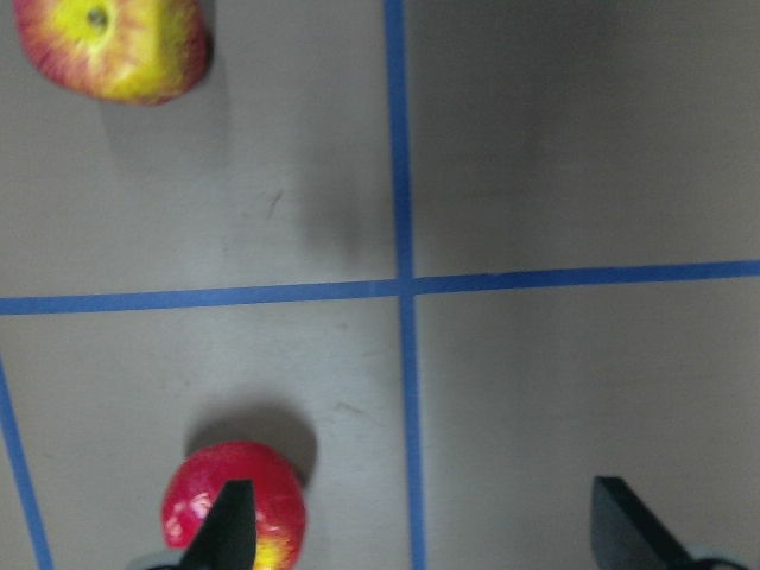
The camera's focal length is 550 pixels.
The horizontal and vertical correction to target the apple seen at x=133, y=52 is 11.9 centimeters to the left and 14.9 centimeters up.
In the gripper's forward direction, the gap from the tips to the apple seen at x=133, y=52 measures 9.0 centimeters.
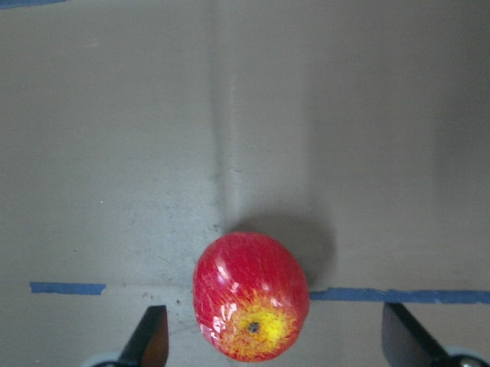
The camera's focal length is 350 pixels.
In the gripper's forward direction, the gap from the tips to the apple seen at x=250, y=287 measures 4.8 centimeters.
